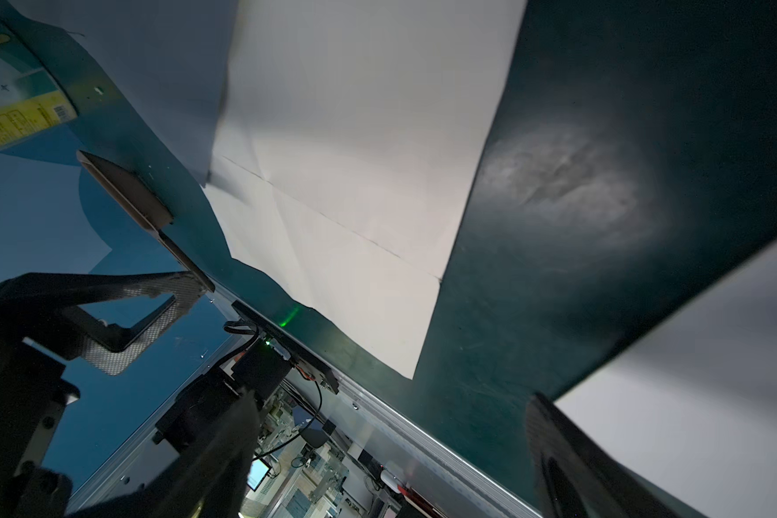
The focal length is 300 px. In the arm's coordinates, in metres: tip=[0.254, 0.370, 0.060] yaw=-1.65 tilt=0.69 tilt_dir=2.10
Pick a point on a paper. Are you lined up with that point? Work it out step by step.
Paper: pixel (365, 91)
Spot straight below the gripper: (456, 299)
Gap right in the picture ≈ -0.041 m
Gap up in the picture ≈ 0.069 m
Picture right, in the arm's axes = (cos(yaw), sin(yaw)) = (cos(-1.65), sin(-1.65)) = (-0.079, -0.997)
Picture up, in the arm's axes = (-sin(yaw), cos(yaw)) = (0.997, -0.079)
Move = gap right × picture right + gap up × picture up = -0.041 × (-0.079, -0.997) + 0.069 × (0.997, -0.079) = (0.072, 0.035) m
Target = tip + move = (0.254, 0.370) + (0.072, 0.035) = (0.326, 0.405) m
Distance to move = √(0.072² + 0.035²) = 0.080 m
Lined up (within 0.02 m)? 0.080 ≥ 0.02, so no
